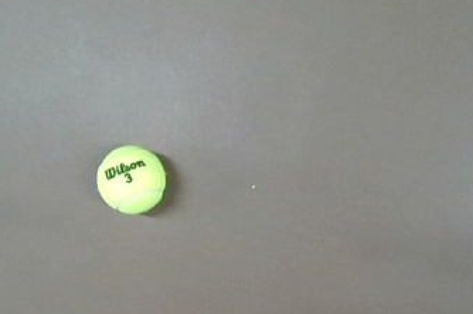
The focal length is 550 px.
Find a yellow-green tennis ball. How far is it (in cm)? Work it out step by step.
Location: (129, 173)
Opposite edges: (130, 146), (130, 214)
Size in the image = 214 - 146 = 68 px
Physical size ~ 6.7 cm
Depth = focal length * physical size / size in the image = 550 * 6.7 / 68 = 54.2 cm
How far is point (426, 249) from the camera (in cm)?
55.9
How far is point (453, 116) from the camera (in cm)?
54.0
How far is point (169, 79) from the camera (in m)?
0.57
